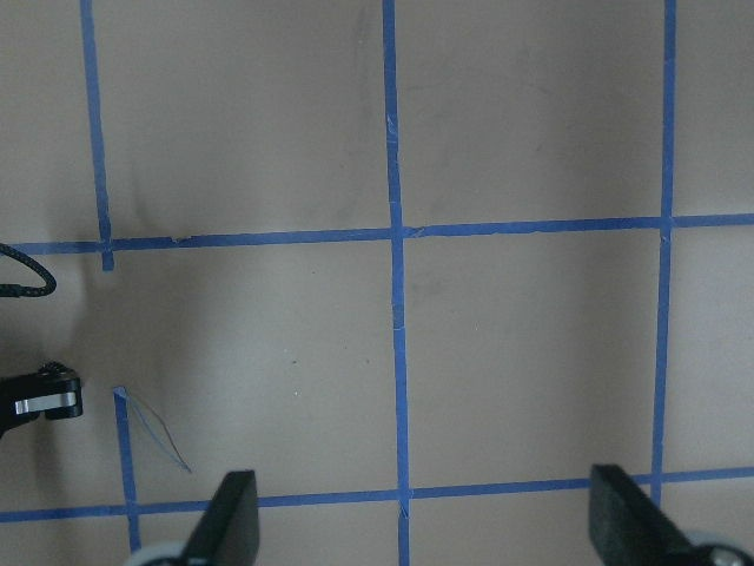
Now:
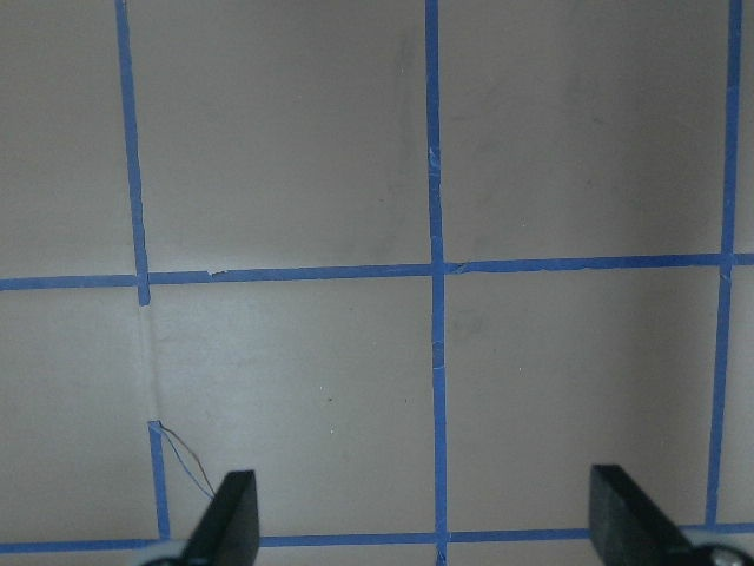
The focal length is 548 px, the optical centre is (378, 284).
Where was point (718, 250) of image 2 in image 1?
[658, 213]
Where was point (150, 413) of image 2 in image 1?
[114, 379]
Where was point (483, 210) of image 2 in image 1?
[439, 176]
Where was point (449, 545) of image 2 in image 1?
[411, 501]
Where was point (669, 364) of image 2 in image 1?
[615, 323]
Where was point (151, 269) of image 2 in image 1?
[115, 236]
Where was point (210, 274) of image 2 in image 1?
[174, 240]
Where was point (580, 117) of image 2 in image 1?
[528, 87]
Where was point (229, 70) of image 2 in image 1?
[191, 38]
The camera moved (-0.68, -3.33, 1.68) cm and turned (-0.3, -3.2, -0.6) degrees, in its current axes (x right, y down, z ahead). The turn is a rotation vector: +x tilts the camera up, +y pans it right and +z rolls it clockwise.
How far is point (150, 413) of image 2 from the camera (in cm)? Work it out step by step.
In image 1: (114, 379)
Lens distortion: small
Corrected for the turn = (114, 379) rotated by (0.3, 3.2, 0.6) degrees = (150, 371)
Parallax in y = 371 - 413 = -42 px
Pixels from centre = 371 - 284 = 87 px
Depth = (focal length · move down - pixels from centre · move ahead) / parallax = (548 · (-3.33) - 87 · 1.68) / (-42) = (-1824.84 - 146.16) / (-42) = -1971 / (-42) = 46.9 cm
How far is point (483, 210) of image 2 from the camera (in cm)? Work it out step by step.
In image 1: (439, 176)
Lens distortion: small
Corrected for the turn = (439, 176) rotated by (0.3, 3.2, 0.6) degrees = (471, 173)
Parallax in y = 173 - 210 = -37 px
Pixels from centre = 173 - 284 = -111 px
Depth = (focal length · move down - pixels from centre · move ahead) / parallax = (548 · (-3.33) - (-111) · 1.68) / (-37) = (-1824.84 - (-186.48)) / (-37) = -1638.36 / (-37) = 44.3 cm
